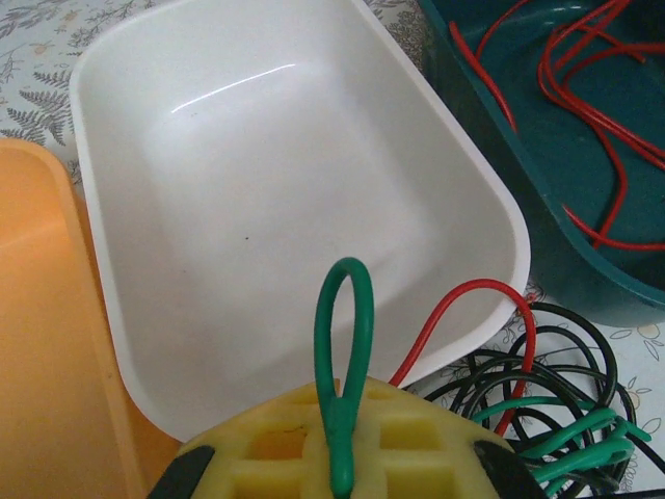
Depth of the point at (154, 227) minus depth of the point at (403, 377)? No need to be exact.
Subtracting the depth of the point at (403, 377) from that of the point at (154, 227) gives 103 mm.
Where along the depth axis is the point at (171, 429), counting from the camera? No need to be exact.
The point at (171, 429) is at a depth of 134 mm.
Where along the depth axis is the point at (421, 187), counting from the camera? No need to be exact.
Measured from the camera, the point at (421, 187) is 222 mm away.
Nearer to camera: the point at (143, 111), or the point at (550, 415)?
In the depth comparison of the point at (143, 111) and the point at (550, 415), the closer one is the point at (550, 415).
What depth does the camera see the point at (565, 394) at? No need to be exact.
The estimated depth of the point at (565, 394) from the camera is 161 mm.
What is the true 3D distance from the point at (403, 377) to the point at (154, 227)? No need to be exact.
The point at (403, 377) and the point at (154, 227) are 175 mm apart.
